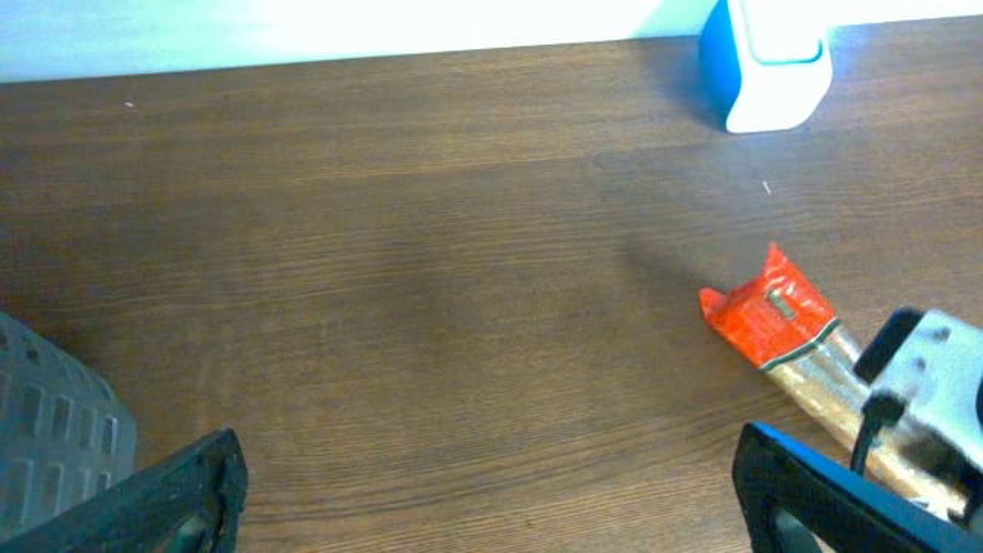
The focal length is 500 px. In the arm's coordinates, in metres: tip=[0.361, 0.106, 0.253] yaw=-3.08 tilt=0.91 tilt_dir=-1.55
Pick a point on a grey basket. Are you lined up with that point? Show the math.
Grey basket: at (66, 421)
Going straight down, the gripper lands at: (471, 503)
Error right in the picture ~ -0.214 m
Error up in the picture ~ 0.033 m
Picture right, in the arm's axes = (cos(yaw), sin(yaw)) = (cos(-3.08), sin(-3.08)) = (-0.998, -0.062)
Picture up, in the arm's axes = (-sin(yaw), cos(yaw)) = (0.062, -0.998)
Move = error right * picture right + error up * picture up = -0.214 * (-0.998, -0.062) + 0.033 * (0.062, -0.998) = (0.216, -0.020) m
Goal = tip + move = (0.361, 0.106) + (0.216, -0.020) = (0.577, 0.086) m
Length of the move = sqrt(0.216**2 + (-0.020)**2) = 0.217 m
Lined up (within 0.02 m)? 0.217 >= 0.02, so no
